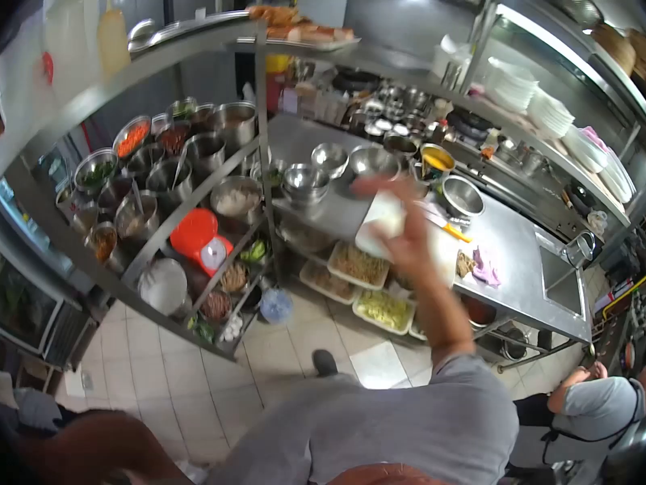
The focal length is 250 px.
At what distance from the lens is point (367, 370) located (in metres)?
1.410

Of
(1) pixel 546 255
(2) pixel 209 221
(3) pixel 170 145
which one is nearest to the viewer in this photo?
(3) pixel 170 145

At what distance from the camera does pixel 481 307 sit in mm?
1049

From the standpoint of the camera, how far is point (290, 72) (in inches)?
78.19

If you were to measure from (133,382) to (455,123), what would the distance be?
310.1cm

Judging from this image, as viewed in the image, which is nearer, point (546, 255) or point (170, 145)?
point (170, 145)

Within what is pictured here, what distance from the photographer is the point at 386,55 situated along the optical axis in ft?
5.204

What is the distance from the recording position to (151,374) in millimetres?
1185

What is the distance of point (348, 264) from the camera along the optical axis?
1107 millimetres

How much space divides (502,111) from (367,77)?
173.3 cm

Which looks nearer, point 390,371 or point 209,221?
point 209,221

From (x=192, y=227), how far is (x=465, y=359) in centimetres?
79.5

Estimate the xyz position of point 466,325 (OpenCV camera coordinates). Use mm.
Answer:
(247, 148, 363)

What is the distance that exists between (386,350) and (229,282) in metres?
1.061

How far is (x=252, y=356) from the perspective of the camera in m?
1.380

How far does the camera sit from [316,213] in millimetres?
996

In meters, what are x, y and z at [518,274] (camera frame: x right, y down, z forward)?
(0.888, 0.160, 0.863)

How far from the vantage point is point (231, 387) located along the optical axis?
4.076ft

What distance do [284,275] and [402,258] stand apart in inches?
55.43

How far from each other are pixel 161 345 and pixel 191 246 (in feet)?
3.811

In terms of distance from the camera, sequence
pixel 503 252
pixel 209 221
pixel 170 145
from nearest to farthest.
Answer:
pixel 170 145
pixel 209 221
pixel 503 252

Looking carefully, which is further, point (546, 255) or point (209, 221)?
point (546, 255)

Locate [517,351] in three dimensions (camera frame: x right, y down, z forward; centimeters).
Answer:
(130.7, 76.9, 117.0)
